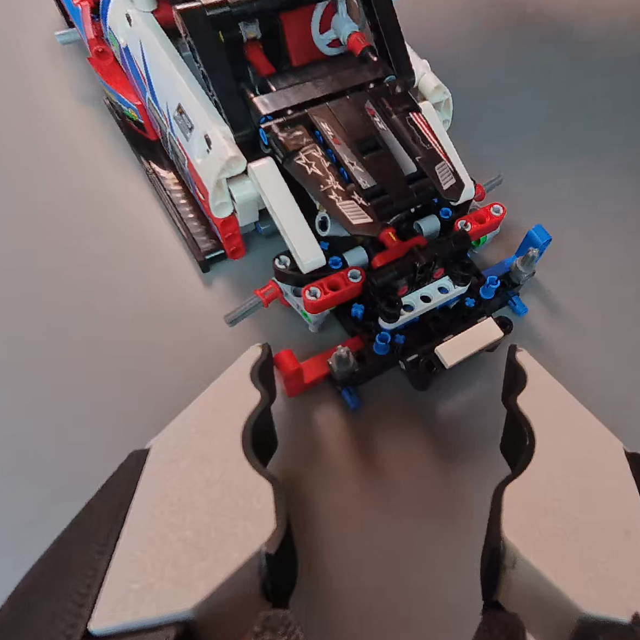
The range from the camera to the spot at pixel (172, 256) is 19.6 cm.
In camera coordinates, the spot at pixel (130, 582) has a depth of 6.5 cm.
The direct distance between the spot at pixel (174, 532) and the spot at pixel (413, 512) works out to 9.3 cm.
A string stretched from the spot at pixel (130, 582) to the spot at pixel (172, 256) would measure 14.8 cm.
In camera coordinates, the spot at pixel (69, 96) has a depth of 24.0 cm.
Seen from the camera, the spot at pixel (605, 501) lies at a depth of 6.7 cm.
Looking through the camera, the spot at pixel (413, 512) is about 14.0 cm away.
